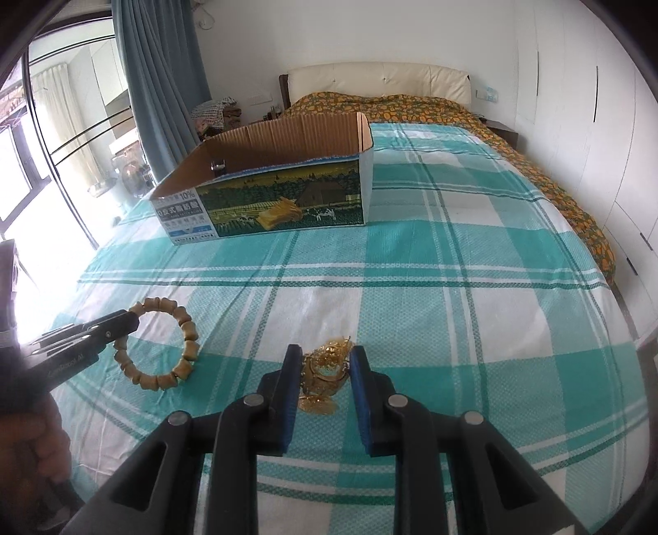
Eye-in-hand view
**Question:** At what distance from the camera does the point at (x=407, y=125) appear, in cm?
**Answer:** Approx. 57.0 centimetres

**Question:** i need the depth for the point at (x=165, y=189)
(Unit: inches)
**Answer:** Approx. 11.8 inches

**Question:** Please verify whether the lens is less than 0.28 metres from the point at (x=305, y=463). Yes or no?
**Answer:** Yes

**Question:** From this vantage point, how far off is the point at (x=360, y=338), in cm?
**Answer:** Approx. 18.9 centimetres

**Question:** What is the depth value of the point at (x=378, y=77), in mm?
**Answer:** Approx. 1569 millimetres

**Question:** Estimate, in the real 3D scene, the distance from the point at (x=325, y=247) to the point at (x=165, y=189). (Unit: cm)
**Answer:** Approx. 25.9 centimetres

